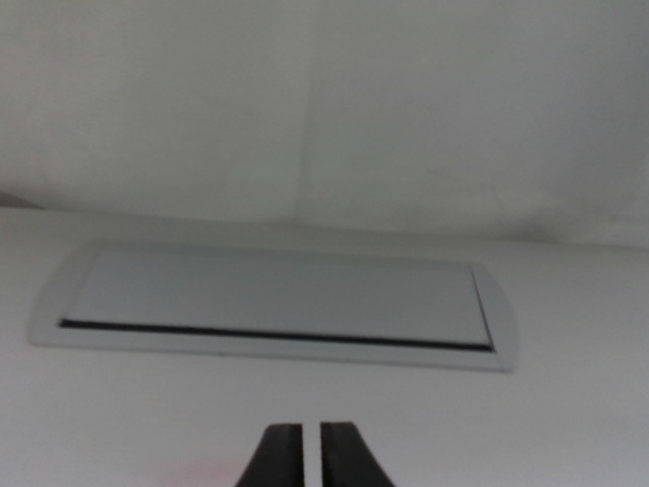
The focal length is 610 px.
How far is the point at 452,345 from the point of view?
41.3cm

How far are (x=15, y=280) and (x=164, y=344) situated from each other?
134 mm

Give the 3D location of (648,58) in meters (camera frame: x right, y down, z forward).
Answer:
(0.235, -0.134, 0.444)

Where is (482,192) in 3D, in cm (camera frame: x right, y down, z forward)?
(13.5, -4.3, 52.2)

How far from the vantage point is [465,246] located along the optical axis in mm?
496

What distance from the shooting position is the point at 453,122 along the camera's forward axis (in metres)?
0.478

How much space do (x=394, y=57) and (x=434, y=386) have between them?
23.2 cm

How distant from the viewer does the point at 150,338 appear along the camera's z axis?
1.309ft

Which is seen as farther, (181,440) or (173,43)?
(173,43)

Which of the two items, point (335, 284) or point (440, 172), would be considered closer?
point (335, 284)

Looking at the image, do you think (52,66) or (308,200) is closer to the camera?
(52,66)

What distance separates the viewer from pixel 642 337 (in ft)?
1.386

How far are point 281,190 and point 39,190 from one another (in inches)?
8.19

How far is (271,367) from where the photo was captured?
0.386 metres

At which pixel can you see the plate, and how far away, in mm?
(276, 303), 432 mm

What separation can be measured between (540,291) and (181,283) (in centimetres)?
26.5

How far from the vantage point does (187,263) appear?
467 millimetres

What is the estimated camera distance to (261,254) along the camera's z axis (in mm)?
475
